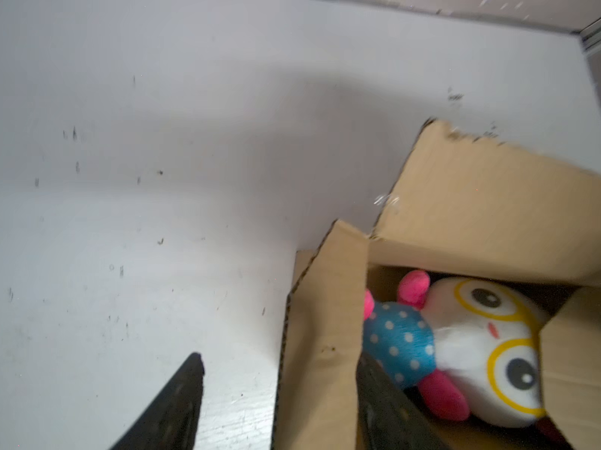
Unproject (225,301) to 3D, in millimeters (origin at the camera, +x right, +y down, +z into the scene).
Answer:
(-86, 80, 281)

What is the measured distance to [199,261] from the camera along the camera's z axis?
279mm

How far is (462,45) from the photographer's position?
456 millimetres

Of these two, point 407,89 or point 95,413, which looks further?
point 407,89

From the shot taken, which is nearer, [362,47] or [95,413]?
[95,413]

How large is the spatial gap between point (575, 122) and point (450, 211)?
563mm

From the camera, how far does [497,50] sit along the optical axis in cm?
47.9

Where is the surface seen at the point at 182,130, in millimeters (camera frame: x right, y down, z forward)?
(-145, -108, 295)

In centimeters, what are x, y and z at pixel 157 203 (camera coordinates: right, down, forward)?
(-16.3, -2.3, 27.4)

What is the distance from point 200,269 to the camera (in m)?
0.28

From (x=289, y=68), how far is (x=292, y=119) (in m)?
0.07

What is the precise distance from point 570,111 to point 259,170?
59.2 cm

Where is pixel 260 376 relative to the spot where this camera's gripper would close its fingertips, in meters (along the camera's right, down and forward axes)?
(-0.037, 0.108, 0.186)

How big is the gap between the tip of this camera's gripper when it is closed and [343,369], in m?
0.06

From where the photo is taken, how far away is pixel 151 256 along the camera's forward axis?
10.42 inches

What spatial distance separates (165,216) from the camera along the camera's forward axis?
27.5 centimetres

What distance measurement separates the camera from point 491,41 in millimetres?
480

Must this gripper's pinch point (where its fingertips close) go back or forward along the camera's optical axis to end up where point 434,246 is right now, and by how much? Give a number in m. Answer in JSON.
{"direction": "forward", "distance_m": 0.077}

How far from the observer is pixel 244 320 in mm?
284

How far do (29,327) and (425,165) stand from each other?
36.1 centimetres

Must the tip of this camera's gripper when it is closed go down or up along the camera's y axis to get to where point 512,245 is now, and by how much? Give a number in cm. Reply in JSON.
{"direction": "up", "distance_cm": 3.6}

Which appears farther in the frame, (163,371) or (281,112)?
(281,112)

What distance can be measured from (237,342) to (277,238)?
4.69 inches

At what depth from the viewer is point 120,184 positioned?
10.46 inches

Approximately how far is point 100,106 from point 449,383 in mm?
446

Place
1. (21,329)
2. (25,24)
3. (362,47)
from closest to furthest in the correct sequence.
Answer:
(21,329) < (25,24) < (362,47)

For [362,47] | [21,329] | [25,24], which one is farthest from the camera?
[362,47]
